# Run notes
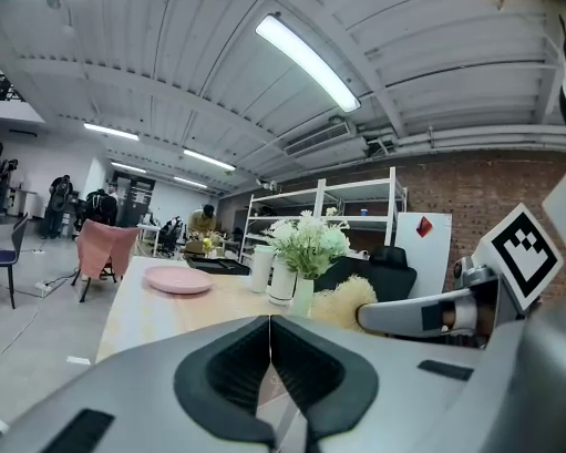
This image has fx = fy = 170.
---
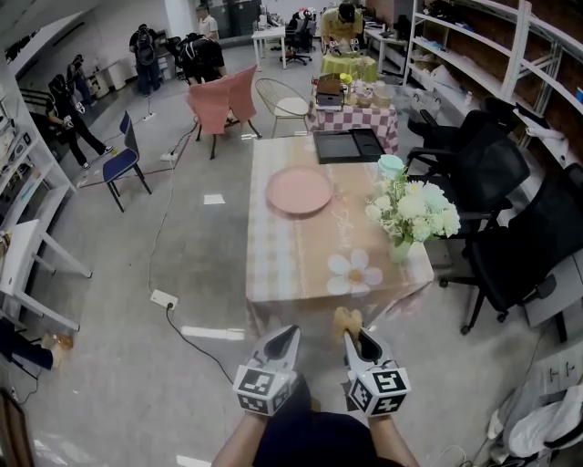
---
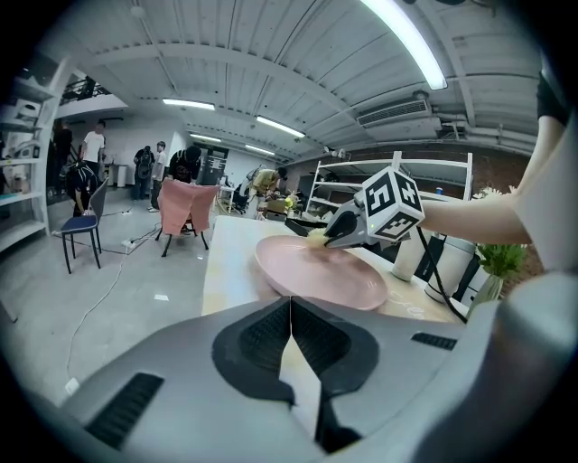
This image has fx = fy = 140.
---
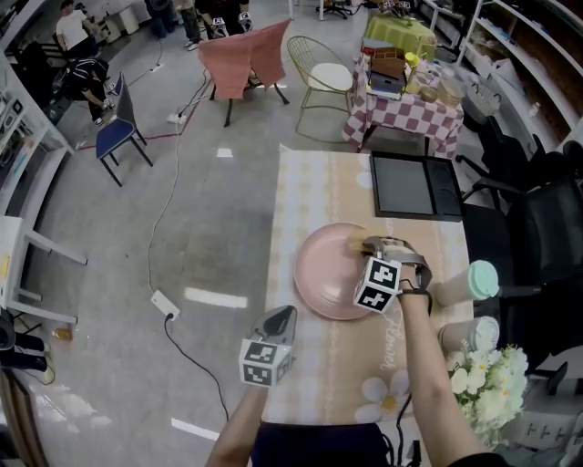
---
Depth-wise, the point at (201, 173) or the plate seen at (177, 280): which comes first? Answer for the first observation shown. Looks like the plate seen at (177, 280).
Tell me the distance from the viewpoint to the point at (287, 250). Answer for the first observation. About 0.44m from the camera.
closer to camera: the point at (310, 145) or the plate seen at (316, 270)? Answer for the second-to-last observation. Pretty sure it's the plate seen at (316, 270).
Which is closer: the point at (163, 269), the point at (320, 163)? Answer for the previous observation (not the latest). The point at (163, 269), I think.
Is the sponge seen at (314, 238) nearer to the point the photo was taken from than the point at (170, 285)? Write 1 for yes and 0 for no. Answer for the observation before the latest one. 1
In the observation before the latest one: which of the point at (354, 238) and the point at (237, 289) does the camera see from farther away the point at (354, 238)
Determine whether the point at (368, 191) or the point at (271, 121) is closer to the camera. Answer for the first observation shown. The point at (368, 191) is the nearer one.
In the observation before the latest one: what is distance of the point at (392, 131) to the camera The depth is 1.74m.
